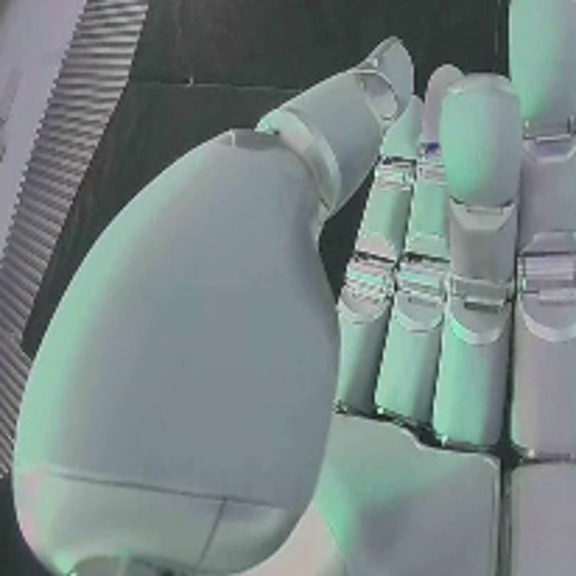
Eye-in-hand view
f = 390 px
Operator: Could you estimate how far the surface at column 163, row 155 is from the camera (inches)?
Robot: It's about 36.8 in away.
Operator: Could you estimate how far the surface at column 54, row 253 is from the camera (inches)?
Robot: It's about 41.0 in away.
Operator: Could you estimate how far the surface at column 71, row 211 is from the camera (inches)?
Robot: It's about 41.0 in away.
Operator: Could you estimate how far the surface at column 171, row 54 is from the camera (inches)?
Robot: It's about 38.4 in away.
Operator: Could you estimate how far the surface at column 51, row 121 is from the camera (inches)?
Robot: It's about 46.3 in away.
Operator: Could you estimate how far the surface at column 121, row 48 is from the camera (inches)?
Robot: It's about 42.4 in away.
